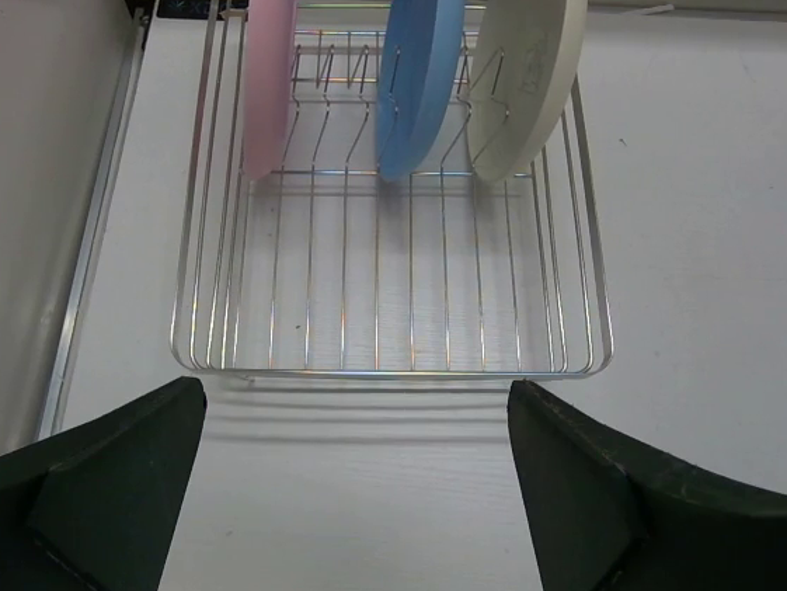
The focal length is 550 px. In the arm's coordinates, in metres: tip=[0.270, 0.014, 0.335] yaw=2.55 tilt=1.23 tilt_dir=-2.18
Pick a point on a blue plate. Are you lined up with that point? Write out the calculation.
Blue plate: at (421, 49)
Going straight down, the gripper lands at: (355, 481)
Error right in the image ≈ 0.044 m
Error up in the image ≈ 0.288 m
Image right, in the arm's axes = (cos(yaw), sin(yaw)) = (cos(2.55), sin(2.55)) = (-0.830, 0.558)
Image up, in the arm's axes = (-sin(yaw), cos(yaw)) = (-0.558, -0.830)
Move = error right * image right + error up * image up = 0.044 * (-0.830, 0.558) + 0.288 * (-0.558, -0.830) = (-0.197, -0.214) m
Goal = tip + move = (0.270, 0.014) + (-0.197, -0.214) = (0.073, -0.200) m
Length of the move = sqrt((-0.197)^2 + (-0.214)^2) = 0.291 m
Lined up (within 0.02 m)? 0.291 >= 0.02, so no
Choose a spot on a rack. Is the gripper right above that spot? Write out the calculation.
Rack: at (321, 268)
Going straight down, the gripper lands at: (355, 481)
Error right in the image ≈ -0.034 m
Error up in the image ≈ 0.190 m
Image right, in the arm's axes = (cos(yaw), sin(yaw)) = (cos(2.55), sin(2.55)) = (-0.830, 0.558)
Image up, in the arm's axes = (-sin(yaw), cos(yaw)) = (-0.558, -0.830)
Move = error right * image right + error up * image up = -0.034 * (-0.830, 0.558) + 0.190 * (-0.558, -0.830) = (-0.078, -0.177) m
Goal = tip + move = (0.270, 0.014) + (-0.078, -0.177) = (0.192, -0.163) m
Length of the move = sqrt((-0.078)^2 + (-0.177)^2) = 0.193 m
Lined up (within 0.02 m)? 0.193 >= 0.02, so no
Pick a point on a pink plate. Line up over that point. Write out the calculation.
Pink plate: at (272, 42)
Going straight down, the gripper lands at: (355, 481)
Error right in the image ≈ -0.058 m
Error up in the image ≈ 0.268 m
Image right, in the arm's axes = (cos(yaw), sin(yaw)) = (cos(2.55), sin(2.55)) = (-0.830, 0.558)
Image up, in the arm's axes = (-sin(yaw), cos(yaw)) = (-0.558, -0.830)
Move = error right * image right + error up * image up = -0.058 * (-0.830, 0.558) + 0.268 * (-0.558, -0.830) = (-0.101, -0.255) m
Goal = tip + move = (0.270, 0.014) + (-0.101, -0.255) = (0.169, -0.241) m
Length of the move = sqrt((-0.101)^2 + (-0.255)^2) = 0.274 m
Lined up to begin with (within 0.02 m)? 0.274 >= 0.02, so no
